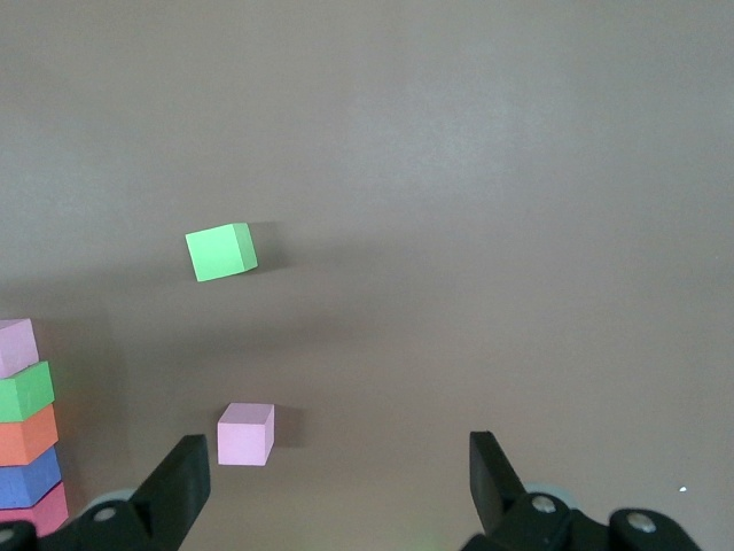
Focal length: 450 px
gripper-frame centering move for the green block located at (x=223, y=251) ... Left by 6.3 in and up by 1.9 in.
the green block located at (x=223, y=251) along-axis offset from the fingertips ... 14.6 in.
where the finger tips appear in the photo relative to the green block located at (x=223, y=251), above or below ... Below.
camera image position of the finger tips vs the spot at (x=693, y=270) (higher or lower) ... Lower.
